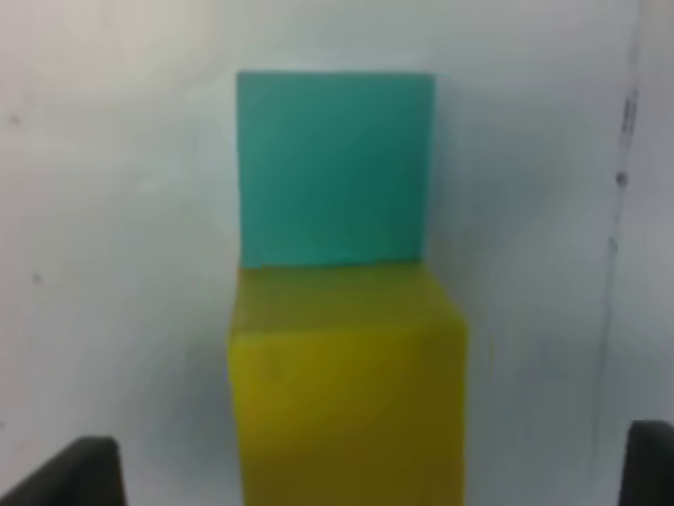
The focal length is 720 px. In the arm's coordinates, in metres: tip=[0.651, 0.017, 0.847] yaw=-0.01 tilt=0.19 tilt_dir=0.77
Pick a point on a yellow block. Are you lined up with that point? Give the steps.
Yellow block: pixel (350, 405)
Going straight down, the gripper lands at: (342, 435)
Gap right in the picture ≈ 0.001 m
Gap up in the picture ≈ 0.005 m
Picture right, in the arm's axes = (cos(yaw), sin(yaw)) = (cos(-0.01), sin(-0.01)) = (1.000, -0.010)
Picture up, in the arm's axes = (-sin(yaw), cos(yaw)) = (0.010, 1.000)
Move = gap right × picture right + gap up × picture up = 0.001 × (1.000, -0.010) + 0.005 × (0.010, 1.000) = (0.001, 0.005) m
Goal = tip + move = (0.651, 0.017) + (0.001, 0.005) = (0.652, 0.022) m
Distance to move = √(0.001² + 0.005²) = 0.005 m
Lined up (within 0.02 m)? 0.005 < 0.02, so yes
